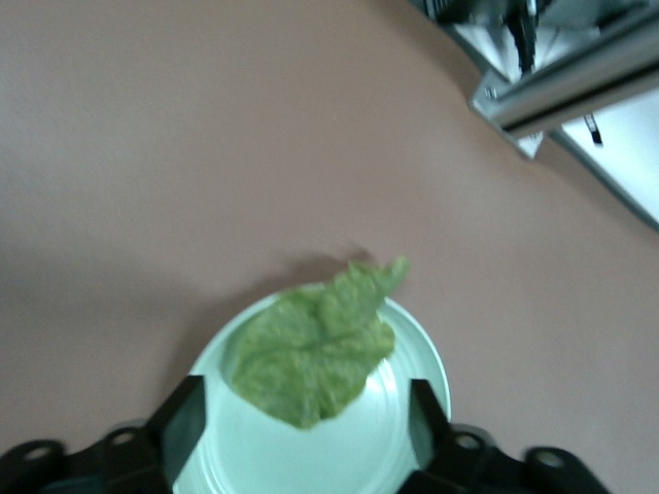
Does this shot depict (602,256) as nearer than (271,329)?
No

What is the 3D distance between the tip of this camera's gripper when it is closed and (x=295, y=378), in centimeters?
9.0

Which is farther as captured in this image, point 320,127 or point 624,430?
point 624,430

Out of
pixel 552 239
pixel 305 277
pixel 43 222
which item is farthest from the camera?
pixel 552 239

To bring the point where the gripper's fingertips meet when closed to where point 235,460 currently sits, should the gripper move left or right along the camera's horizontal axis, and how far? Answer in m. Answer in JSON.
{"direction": "left", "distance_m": 0.051}

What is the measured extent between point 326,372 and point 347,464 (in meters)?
0.075

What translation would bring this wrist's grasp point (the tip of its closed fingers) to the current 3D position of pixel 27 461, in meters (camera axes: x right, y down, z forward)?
(-0.065, -0.010, -0.066)

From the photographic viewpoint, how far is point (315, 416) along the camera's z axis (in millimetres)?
259

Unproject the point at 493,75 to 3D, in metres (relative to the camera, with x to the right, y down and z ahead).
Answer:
(0.140, -0.153, 0.344)

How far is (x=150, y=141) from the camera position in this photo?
24.9 cm

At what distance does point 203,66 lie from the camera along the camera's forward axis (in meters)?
0.261

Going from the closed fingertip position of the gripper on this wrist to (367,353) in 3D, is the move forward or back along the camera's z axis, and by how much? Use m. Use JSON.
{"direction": "forward", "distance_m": 0.100}

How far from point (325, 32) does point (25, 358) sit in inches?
11.23

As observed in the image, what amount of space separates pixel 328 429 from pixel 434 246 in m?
0.160

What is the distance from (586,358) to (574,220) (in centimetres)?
13.5

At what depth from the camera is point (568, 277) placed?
1.241 ft

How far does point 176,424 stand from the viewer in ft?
0.414

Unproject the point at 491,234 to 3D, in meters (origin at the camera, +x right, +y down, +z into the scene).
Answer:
(0.138, -0.015, 0.346)

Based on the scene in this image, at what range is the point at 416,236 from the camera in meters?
0.317

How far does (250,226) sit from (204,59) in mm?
114

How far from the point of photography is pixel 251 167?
0.887 ft

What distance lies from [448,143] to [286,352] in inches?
8.38

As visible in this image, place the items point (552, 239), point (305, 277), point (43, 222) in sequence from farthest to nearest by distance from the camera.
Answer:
point (552, 239) → point (305, 277) → point (43, 222)

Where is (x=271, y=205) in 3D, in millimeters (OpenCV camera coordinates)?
(-42, -32, 274)

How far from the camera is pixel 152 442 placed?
116 mm

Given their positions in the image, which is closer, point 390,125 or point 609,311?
point 390,125

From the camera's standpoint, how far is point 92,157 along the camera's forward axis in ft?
0.776
